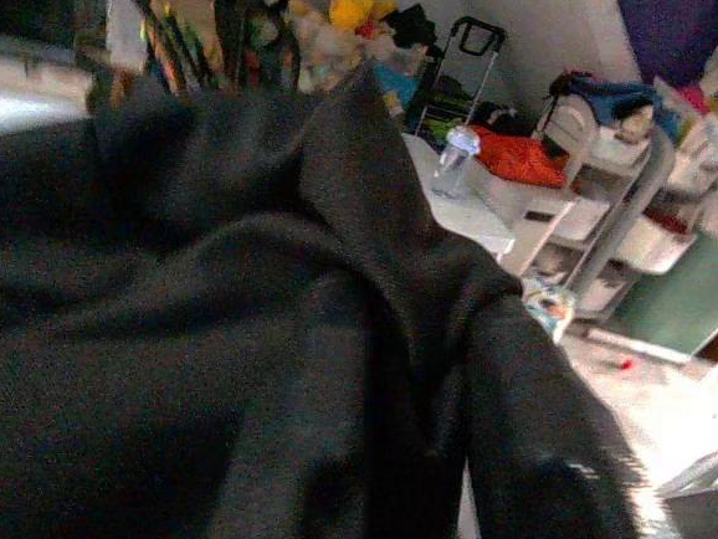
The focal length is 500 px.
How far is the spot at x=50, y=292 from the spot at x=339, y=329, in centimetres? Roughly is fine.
Approx. 8 cm.

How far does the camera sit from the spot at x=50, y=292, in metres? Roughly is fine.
Approx. 0.12 m.

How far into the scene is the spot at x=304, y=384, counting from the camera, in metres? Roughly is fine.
Approx. 0.06 m.

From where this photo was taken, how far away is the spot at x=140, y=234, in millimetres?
Approx. 124 mm.

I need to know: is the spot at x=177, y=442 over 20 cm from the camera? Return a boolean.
False

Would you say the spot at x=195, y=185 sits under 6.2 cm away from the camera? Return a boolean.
False

